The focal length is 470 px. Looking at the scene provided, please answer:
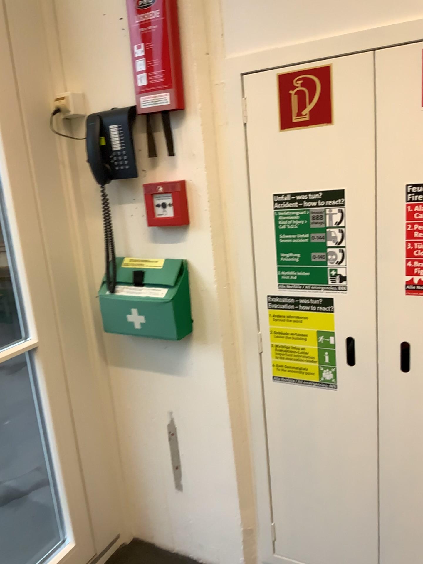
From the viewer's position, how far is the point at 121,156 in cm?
144

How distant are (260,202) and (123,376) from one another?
0.82m

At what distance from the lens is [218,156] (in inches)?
54.0

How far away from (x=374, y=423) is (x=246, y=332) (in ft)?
1.49

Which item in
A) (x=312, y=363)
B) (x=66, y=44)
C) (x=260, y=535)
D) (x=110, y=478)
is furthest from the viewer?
(x=110, y=478)

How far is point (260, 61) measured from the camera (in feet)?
4.12

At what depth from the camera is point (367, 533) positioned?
56.8 inches

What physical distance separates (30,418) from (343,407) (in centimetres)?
149

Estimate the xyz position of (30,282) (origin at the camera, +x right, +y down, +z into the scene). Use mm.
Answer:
(-578, 20, 1514)

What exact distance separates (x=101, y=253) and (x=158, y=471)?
2.77 ft

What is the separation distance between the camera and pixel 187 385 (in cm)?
159

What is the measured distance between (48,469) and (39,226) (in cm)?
86

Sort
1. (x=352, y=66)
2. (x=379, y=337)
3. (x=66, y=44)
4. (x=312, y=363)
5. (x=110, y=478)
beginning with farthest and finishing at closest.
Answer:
(x=110, y=478) > (x=66, y=44) > (x=312, y=363) > (x=379, y=337) > (x=352, y=66)

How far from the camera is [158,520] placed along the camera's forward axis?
6.02 ft

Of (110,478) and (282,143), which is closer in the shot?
(282,143)

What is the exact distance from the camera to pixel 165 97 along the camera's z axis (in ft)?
4.46

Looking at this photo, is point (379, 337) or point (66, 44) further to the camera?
point (66, 44)

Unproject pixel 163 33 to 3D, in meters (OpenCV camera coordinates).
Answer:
(-0.13, -0.68, 1.33)

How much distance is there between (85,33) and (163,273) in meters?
0.80

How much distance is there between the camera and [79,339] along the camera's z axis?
1678 mm

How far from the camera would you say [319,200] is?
128cm

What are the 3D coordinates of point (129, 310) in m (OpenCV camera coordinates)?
(-0.25, 0.11, 1.49)

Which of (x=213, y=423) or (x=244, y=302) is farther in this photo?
(x=213, y=423)
